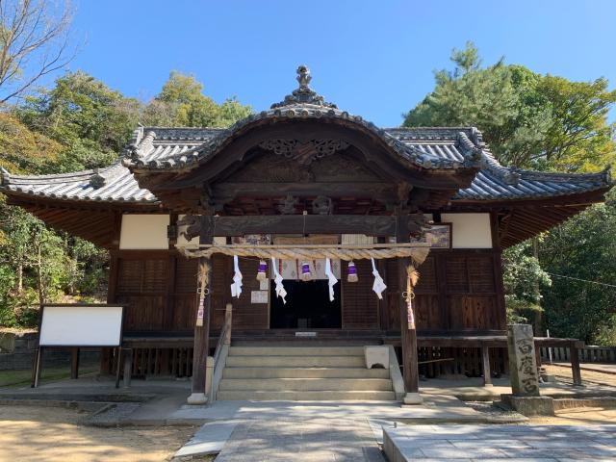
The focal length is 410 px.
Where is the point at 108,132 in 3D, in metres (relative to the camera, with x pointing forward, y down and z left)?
(33.97, -8.15, 16.50)

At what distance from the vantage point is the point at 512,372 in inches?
313

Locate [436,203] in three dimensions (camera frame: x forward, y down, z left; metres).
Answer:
(8.53, -0.57, -2.67)

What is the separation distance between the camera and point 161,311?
36.4 feet

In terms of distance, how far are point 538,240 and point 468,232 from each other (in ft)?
57.0

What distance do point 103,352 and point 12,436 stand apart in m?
5.07

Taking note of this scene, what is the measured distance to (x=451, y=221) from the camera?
37.1 ft

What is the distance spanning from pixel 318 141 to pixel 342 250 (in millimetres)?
2128

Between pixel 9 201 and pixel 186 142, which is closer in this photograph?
pixel 9 201

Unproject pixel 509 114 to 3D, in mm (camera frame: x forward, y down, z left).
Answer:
(26156, -7439, -12828)

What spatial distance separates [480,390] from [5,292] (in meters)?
20.9

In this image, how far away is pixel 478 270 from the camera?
36.6 ft

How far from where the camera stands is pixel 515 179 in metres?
11.0

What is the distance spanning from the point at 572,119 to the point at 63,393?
34733 millimetres

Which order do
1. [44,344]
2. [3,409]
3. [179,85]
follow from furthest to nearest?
1. [179,85]
2. [44,344]
3. [3,409]

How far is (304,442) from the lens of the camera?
5328 millimetres

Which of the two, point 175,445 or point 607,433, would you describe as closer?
point 607,433

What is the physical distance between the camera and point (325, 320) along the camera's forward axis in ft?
58.9

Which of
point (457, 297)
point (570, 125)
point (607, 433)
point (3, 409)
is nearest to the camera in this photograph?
point (607, 433)

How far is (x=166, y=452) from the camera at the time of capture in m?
5.39

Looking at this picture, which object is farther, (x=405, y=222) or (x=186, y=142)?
(x=186, y=142)

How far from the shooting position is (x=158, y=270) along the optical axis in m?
11.3

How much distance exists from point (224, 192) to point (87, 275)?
62.7ft
